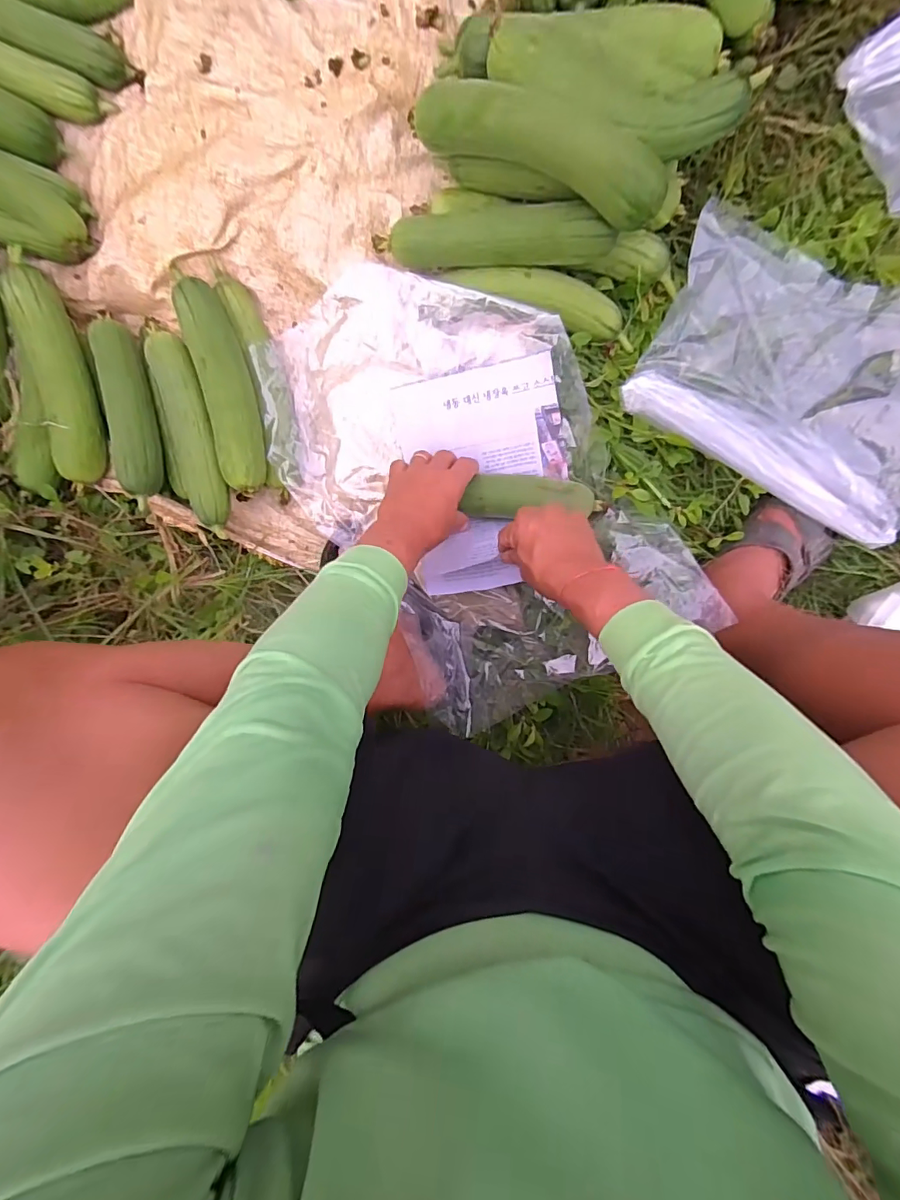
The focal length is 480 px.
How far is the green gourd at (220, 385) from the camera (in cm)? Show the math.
Endpoints: (188, 276), (252, 494)
Physical span: about 27.2 cm
Span in pixels = sqrt((252 - 188)^2 + (494 - 276)^2) = 227 px
Depth = focal length * physical span / span in pixels = 480 * 27.2 / 227 = 57.5 cm
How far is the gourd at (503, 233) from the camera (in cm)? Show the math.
Endpoints: (388, 242), (616, 231)
Physical span: about 24.6 cm
Span in pixels = sqrt((616 - 388)^2 + (242 - 231)^2) = 228 px
Depth = focal length * physical span / span in pixels = 480 * 24.6 / 228 = 51.8 cm
